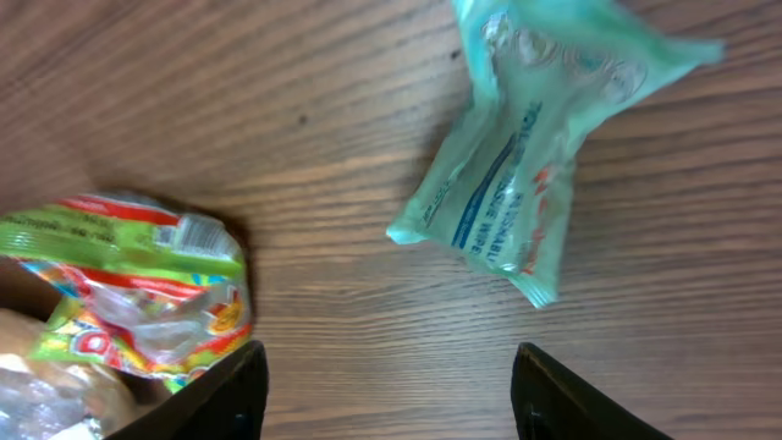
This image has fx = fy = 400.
<question>Which side of the teal packet at (568, 60) would you tap to send it toward the middle of the picture, right or left?</question>
<answer>Right.</answer>
<question>Gust hitting the teal packet at (568, 60) on its centre-facing side: would it move right or left in the photo?</question>
<answer>Right.</answer>
